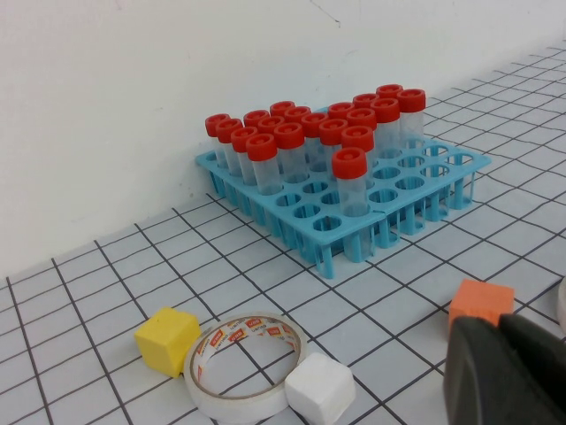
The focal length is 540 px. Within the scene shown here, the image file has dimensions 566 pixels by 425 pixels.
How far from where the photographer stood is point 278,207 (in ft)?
1.698

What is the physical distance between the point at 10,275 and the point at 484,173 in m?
0.535

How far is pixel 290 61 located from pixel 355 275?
33.1 cm

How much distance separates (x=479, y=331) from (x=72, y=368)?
0.407 meters

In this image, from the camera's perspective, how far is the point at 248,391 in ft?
1.258

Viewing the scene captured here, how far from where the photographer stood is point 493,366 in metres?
0.090

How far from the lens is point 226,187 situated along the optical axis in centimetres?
63.3

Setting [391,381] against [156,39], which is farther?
[156,39]

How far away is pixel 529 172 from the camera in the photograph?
23.80 inches

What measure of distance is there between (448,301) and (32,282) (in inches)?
16.29

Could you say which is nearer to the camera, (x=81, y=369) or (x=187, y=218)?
(x=81, y=369)

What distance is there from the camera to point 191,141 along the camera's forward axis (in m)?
0.651

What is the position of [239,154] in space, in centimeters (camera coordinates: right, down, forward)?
(-4.7, -6.5, 55.0)

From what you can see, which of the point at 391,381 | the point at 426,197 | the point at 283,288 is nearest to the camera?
the point at 391,381

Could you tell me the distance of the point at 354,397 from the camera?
0.362 m

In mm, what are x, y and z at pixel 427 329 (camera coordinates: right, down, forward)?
(108, 85, 410)

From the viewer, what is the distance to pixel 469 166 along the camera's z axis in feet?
1.713

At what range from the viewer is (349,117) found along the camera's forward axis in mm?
522

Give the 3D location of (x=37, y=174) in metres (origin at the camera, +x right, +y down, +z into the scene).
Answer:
(-0.257, -0.045, 0.563)

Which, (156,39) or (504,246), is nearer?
(504,246)

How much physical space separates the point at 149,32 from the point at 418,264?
1.208 ft

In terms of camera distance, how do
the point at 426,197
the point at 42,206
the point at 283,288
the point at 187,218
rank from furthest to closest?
the point at 187,218, the point at 42,206, the point at 426,197, the point at 283,288

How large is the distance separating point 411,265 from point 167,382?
0.232m
